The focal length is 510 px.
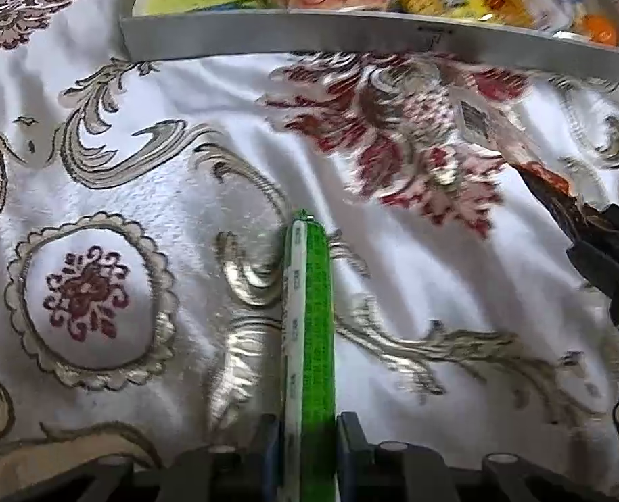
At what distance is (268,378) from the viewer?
0.178m

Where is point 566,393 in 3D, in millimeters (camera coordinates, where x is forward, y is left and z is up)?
(195, -115, -61)

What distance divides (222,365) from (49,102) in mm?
180

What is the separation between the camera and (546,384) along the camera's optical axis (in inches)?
7.80

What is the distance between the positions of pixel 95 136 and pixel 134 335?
12.1cm

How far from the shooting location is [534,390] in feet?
0.645

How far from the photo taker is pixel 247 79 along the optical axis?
0.898 feet

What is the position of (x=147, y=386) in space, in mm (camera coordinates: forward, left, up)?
(166, 57, -47)

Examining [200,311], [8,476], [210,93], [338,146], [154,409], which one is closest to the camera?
[8,476]

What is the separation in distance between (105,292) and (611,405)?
0.729 feet

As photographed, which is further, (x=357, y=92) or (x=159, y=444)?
(x=357, y=92)

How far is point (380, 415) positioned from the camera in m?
0.187

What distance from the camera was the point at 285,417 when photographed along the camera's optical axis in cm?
15.0

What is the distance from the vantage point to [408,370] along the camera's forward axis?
0.652 ft

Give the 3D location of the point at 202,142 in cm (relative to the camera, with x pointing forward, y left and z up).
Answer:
(22.0, 4.8, 4.9)

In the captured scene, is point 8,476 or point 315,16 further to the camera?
point 315,16

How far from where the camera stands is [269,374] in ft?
0.588

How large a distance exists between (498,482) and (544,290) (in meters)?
0.171

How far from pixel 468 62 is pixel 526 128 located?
5.4cm

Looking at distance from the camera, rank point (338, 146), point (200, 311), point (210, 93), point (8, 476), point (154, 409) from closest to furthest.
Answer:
1. point (8, 476)
2. point (154, 409)
3. point (200, 311)
4. point (338, 146)
5. point (210, 93)

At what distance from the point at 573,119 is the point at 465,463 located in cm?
22.5

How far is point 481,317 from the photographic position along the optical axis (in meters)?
0.216

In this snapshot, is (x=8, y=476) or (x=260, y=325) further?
(x=260, y=325)
